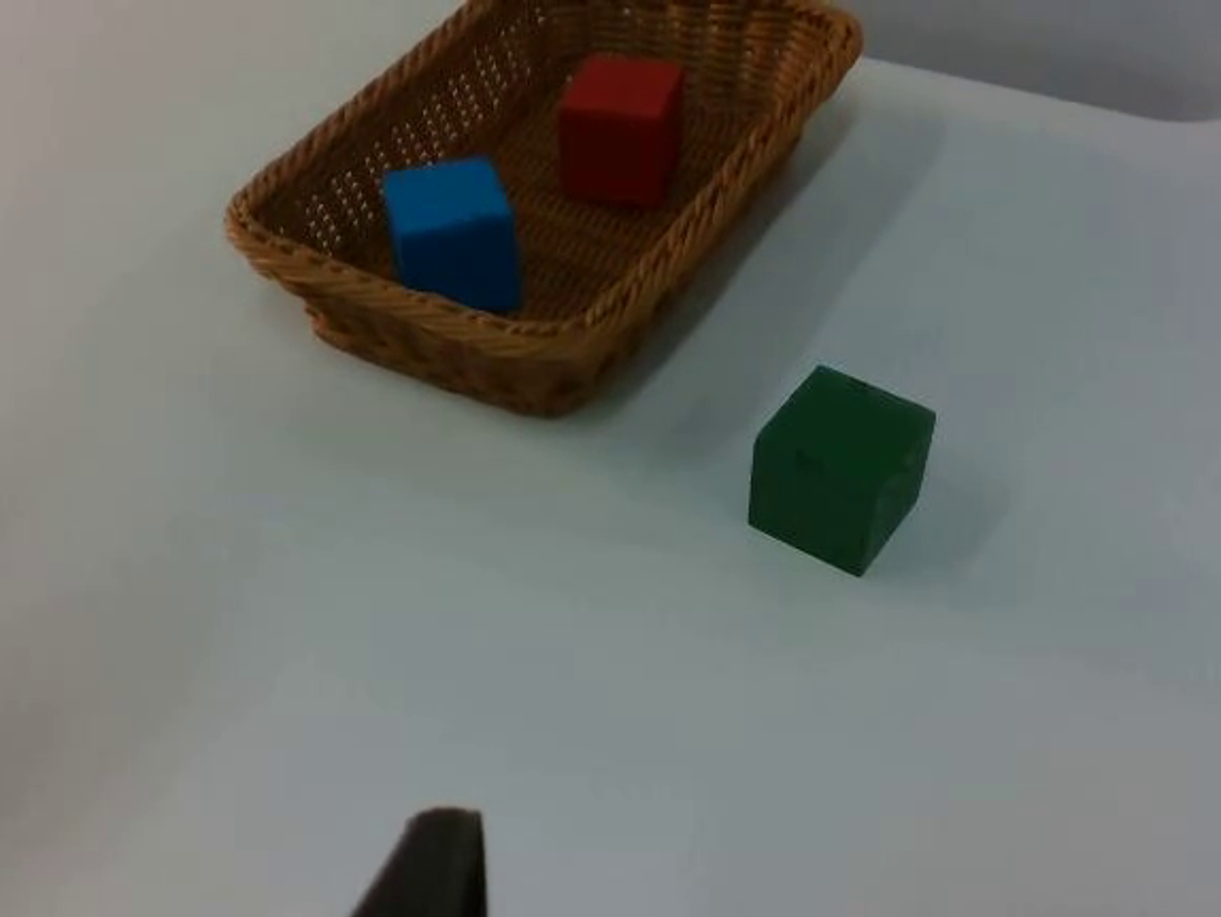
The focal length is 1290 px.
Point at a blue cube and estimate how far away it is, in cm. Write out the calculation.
Location: (452, 224)
Edges: (395, 249), (512, 231)
Apparent span = sqrt((512 - 395)**2 + (249 - 231)**2) = 118 px
Actual span ~ 5.1 cm
Distance from the camera = focal length * actual span / apparent span = 1290 * 5.1 / 118 = 55.8 cm
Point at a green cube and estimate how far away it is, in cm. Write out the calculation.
Location: (841, 458)
Edges: (800, 547), (875, 387)
Apparent span = sqrt((875 - 800)**2 + (547 - 387)**2) = 177 px
Actual span ~ 6.6 cm
Distance from the camera = focal length * actual span / apparent span = 1290 * 6.6 / 177 = 48.1 cm
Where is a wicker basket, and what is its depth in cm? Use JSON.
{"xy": [477, 86], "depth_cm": 67.4}
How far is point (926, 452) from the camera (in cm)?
49.3
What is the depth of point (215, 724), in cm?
46.7
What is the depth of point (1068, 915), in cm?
40.1
